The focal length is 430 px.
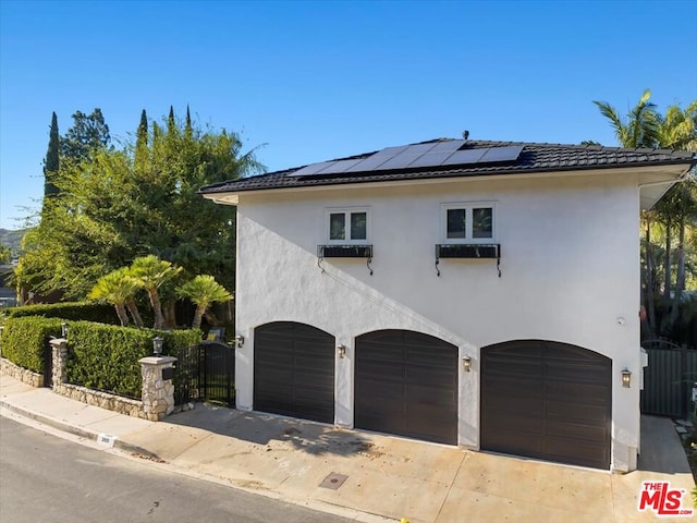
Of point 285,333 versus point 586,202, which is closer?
point 586,202

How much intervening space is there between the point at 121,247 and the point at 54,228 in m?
2.98

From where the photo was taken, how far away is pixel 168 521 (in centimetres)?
624

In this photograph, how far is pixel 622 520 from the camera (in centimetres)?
624

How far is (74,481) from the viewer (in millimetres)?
7461

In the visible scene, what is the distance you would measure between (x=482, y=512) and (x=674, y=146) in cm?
1443

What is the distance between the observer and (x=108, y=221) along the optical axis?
57.3 ft

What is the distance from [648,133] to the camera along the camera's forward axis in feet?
50.3

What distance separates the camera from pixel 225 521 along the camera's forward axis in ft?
20.5

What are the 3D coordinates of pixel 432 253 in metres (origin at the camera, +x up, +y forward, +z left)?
(0.17, 9.06, -1.77)

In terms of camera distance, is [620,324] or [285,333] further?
[285,333]

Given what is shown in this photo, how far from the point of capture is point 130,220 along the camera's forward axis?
1744 centimetres

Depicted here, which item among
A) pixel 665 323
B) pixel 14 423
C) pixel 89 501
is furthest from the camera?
pixel 665 323

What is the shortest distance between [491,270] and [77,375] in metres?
11.4

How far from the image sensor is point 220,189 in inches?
428

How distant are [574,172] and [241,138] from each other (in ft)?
54.3

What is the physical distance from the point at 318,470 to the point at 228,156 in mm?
15392

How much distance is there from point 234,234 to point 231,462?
467 inches

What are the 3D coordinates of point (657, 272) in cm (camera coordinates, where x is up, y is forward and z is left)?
(-50, 1884, -1349)

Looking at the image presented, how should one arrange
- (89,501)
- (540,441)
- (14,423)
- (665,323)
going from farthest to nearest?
1. (665,323)
2. (14,423)
3. (540,441)
4. (89,501)

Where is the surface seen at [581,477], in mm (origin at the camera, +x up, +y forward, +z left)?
(-3765, 7512, -4049)

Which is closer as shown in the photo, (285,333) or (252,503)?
(252,503)

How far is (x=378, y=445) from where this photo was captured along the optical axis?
8.91 m
